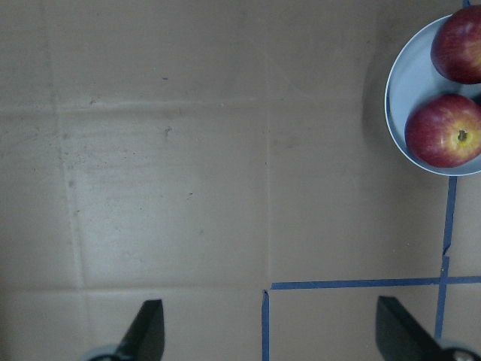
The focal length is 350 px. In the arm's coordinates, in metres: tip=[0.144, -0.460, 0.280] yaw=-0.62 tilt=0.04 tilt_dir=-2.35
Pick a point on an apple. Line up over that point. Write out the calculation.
Apple: pixel (443, 128)
Where the gripper would land: (253, 197)
Gap right in the image ≈ 0.194 m
Gap up in the image ≈ 0.082 m
Image right, in the arm's axes = (cos(yaw), sin(yaw)) = (cos(-0.62), sin(-0.62)) = (0.814, -0.581)
Image up, in the arm's axes = (-sin(yaw), cos(yaw)) = (0.581, 0.814)
Move = gap right · image right + gap up · image up = 0.194 · (0.814, -0.581) + 0.082 · (0.581, 0.814) = (0.206, -0.046) m
Target = tip + move = (0.144, -0.460) + (0.206, -0.046) = (0.350, -0.506) m
Distance to move = √(0.206² + (-0.046)²) = 0.211 m
Already lined up (within 0.02 m)? 0.211 ≥ 0.02, so no
